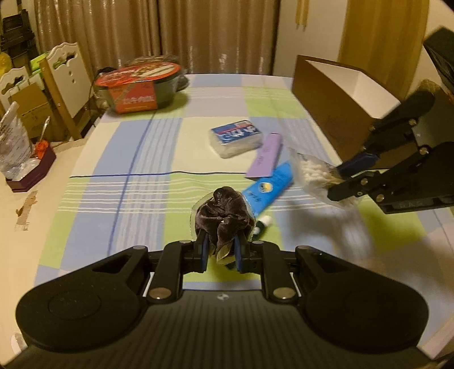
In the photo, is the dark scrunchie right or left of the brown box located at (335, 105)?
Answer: left
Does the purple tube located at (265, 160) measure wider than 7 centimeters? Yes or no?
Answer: no
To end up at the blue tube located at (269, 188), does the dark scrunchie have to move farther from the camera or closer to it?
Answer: farther
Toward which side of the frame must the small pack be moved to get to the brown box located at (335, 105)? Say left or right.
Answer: right
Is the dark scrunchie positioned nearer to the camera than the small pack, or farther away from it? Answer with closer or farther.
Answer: closer
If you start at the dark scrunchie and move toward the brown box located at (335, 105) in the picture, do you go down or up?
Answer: up
